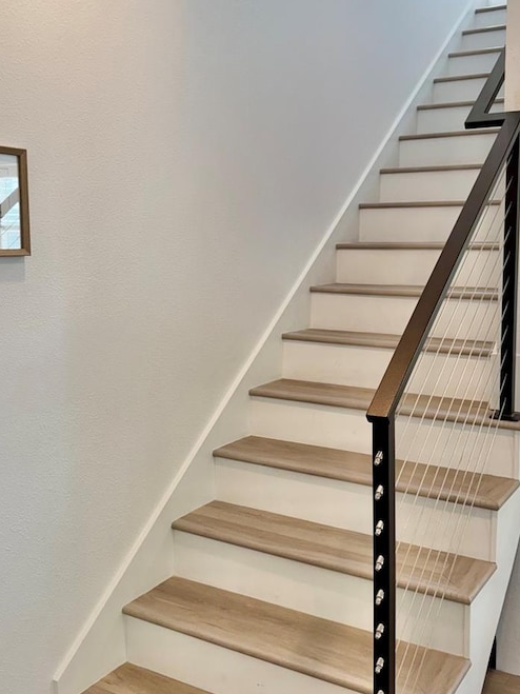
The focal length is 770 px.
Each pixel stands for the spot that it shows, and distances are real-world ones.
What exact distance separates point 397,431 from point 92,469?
3.19 feet

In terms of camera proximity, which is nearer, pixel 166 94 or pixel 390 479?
pixel 390 479

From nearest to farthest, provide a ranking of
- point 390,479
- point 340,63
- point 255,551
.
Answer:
point 390,479 → point 255,551 → point 340,63

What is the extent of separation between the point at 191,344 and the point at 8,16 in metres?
1.19

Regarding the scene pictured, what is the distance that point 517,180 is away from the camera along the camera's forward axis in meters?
2.51

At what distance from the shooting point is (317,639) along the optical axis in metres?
2.19

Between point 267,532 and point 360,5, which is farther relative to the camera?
point 360,5

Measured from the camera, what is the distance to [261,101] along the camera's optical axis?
117 inches

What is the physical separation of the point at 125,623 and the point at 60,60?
1.67 m

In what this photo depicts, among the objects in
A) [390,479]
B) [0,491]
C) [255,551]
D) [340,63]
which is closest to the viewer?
[390,479]

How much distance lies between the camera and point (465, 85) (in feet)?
13.9

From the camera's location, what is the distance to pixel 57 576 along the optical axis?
7.12 feet

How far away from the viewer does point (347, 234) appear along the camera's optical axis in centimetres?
364

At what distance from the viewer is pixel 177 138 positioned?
252 centimetres

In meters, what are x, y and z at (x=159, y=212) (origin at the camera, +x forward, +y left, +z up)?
(2.46, 0.32, 0.43)

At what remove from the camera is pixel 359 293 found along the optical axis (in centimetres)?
321

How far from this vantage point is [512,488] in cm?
240

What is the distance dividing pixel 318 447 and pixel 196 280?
0.74 m

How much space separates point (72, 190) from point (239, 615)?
52.6 inches

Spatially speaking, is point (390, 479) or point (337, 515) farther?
point (337, 515)

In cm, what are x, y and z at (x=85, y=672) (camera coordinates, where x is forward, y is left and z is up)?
(227, 51, -95)

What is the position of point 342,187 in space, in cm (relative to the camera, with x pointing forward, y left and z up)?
(361, -39, 74)

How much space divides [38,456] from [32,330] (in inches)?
13.5
